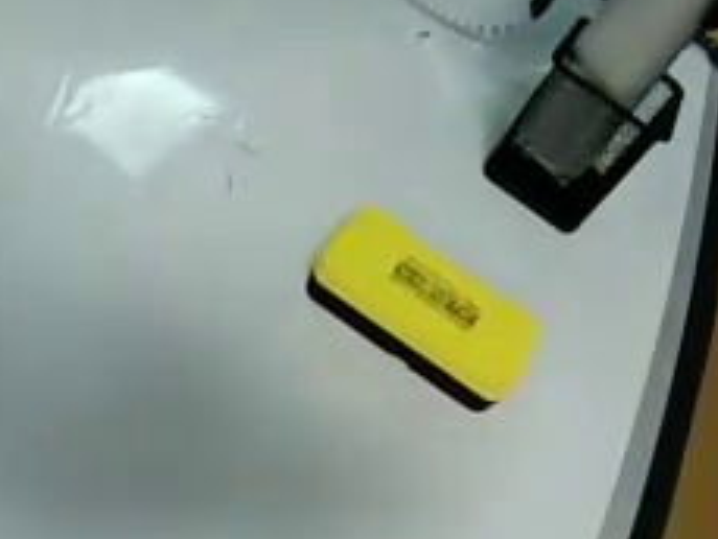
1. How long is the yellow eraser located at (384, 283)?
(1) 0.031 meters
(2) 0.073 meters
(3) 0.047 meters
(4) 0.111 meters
4
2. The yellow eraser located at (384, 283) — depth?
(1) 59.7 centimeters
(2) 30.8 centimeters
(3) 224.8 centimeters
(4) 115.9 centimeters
2
